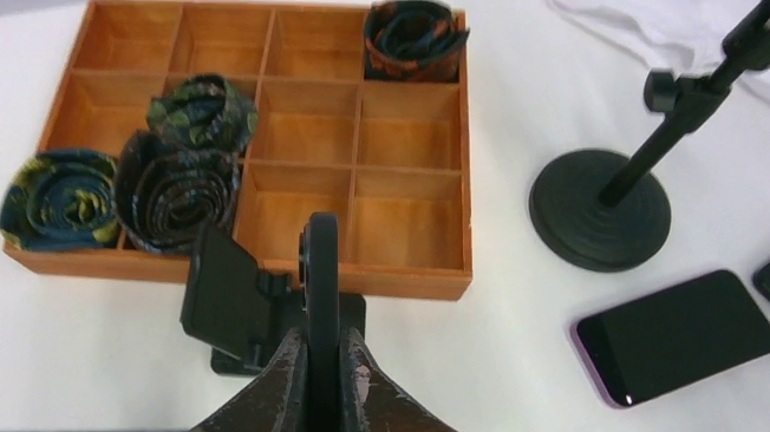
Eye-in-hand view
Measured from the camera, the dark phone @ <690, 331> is 38.1 cm away.
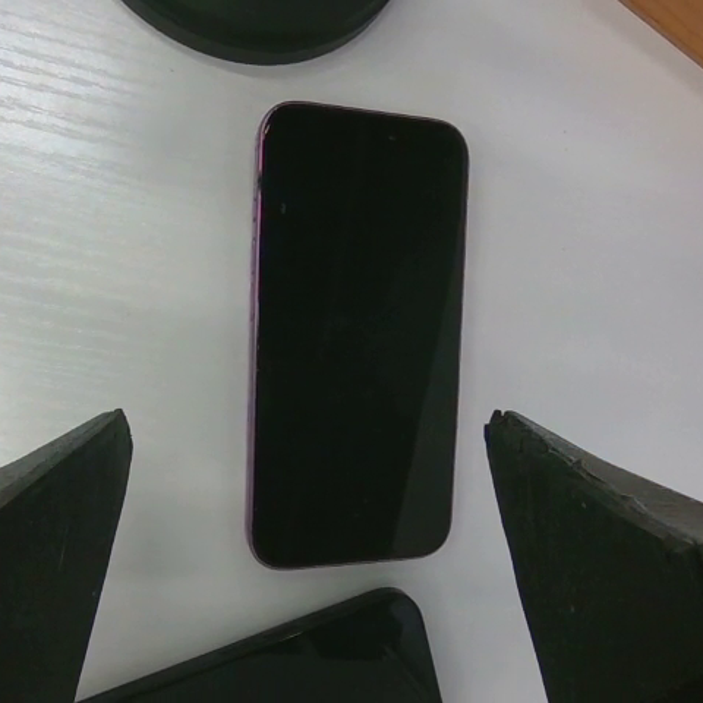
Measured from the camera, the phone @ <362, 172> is 20.2 cm away.
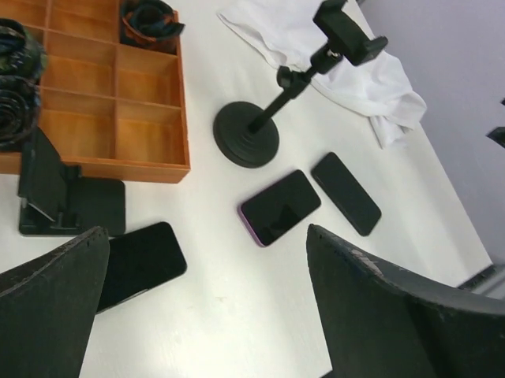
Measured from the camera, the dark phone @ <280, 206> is 50.9 cm away.
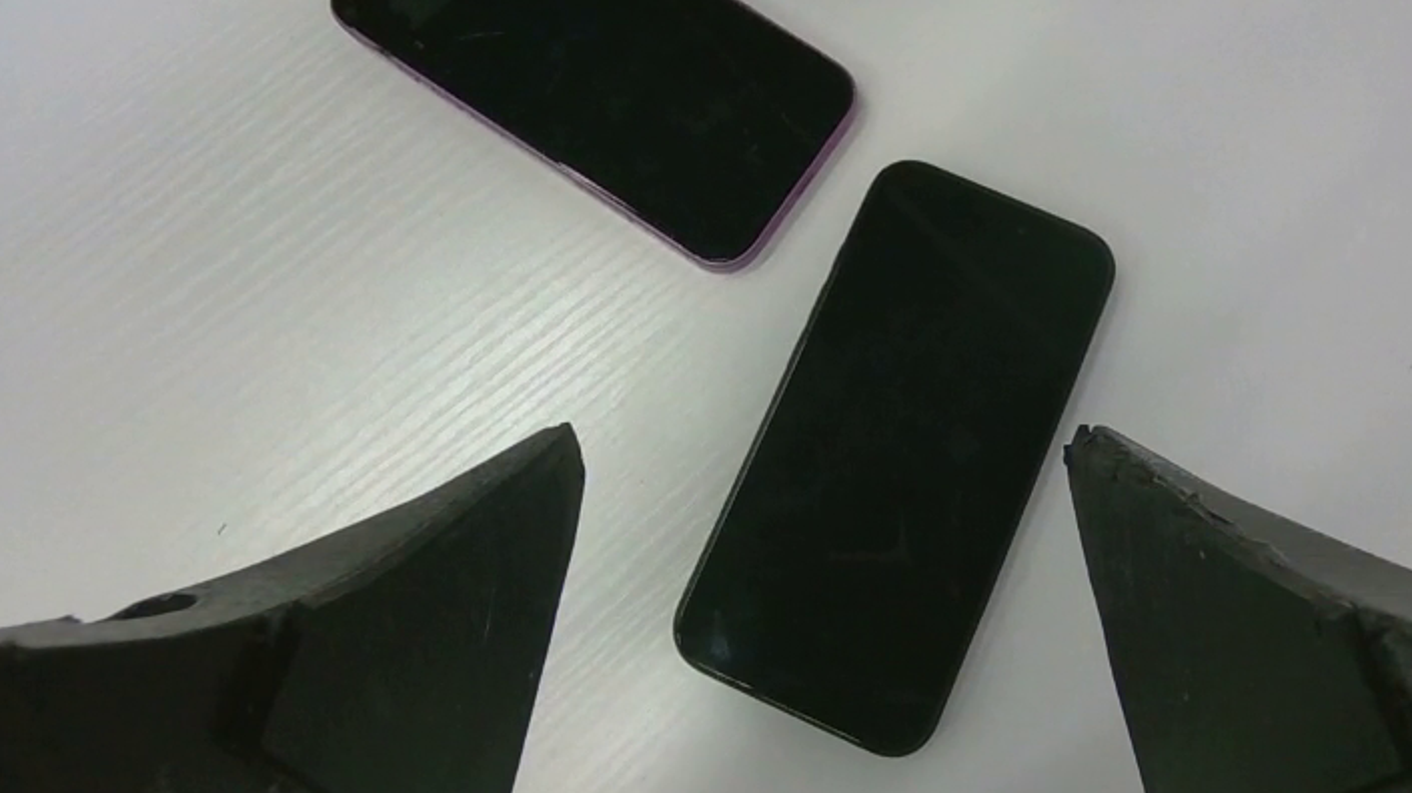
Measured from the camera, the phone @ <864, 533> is 22.0 cm away.
